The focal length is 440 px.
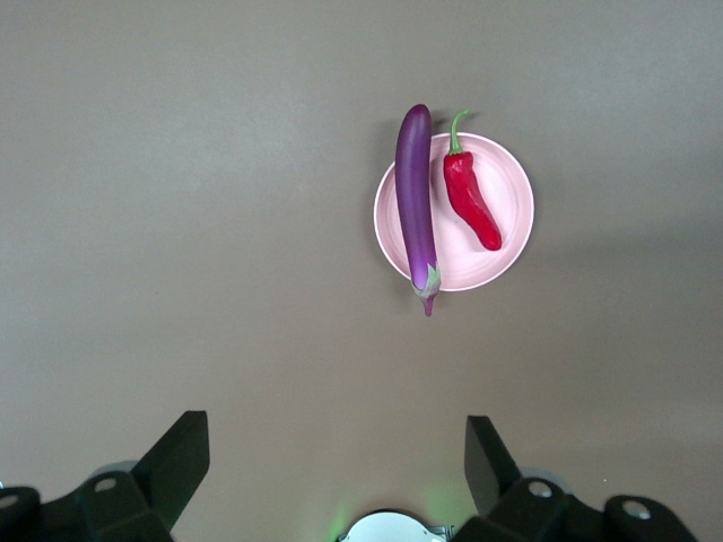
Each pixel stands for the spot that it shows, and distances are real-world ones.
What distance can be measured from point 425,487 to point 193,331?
431mm

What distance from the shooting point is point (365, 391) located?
650 millimetres

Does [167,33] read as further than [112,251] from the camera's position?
No

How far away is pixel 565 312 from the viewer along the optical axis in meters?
0.598

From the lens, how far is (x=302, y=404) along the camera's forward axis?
2.177 feet

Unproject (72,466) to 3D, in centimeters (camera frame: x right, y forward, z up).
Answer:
(-48.7, 72.3, -31.9)

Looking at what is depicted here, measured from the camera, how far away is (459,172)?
52.0 centimetres

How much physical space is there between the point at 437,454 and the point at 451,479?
5.0cm

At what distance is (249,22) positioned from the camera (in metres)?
0.532

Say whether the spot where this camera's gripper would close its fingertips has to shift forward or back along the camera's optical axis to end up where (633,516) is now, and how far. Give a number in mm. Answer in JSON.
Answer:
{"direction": "back", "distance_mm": 70}

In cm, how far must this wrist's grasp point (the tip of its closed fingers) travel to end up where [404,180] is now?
38.8

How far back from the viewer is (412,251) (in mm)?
536

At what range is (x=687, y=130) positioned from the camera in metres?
0.529

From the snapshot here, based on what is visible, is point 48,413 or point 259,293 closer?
point 259,293

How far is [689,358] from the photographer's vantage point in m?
0.601

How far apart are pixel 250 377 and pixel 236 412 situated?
66 mm

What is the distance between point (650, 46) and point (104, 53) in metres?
0.667

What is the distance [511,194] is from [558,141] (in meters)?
0.087

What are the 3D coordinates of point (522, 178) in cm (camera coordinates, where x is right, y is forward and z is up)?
(19.1, 52.8, 11.7)

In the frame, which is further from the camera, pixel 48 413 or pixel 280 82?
pixel 48 413

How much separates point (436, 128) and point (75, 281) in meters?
0.557

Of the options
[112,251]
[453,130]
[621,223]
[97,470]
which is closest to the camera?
[453,130]

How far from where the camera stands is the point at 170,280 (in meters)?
0.626

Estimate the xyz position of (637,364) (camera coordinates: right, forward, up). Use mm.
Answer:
(382, 609, -124)

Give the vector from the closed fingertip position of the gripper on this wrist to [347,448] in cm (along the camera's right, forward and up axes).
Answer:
(-1.7, 51.4, -20.7)

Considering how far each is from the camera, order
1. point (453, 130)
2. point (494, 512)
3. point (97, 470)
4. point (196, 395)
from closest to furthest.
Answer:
point (494, 512) < point (453, 130) < point (196, 395) < point (97, 470)

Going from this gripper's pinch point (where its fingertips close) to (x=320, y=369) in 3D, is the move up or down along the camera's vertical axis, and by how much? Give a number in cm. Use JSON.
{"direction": "down", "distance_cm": 7.6}
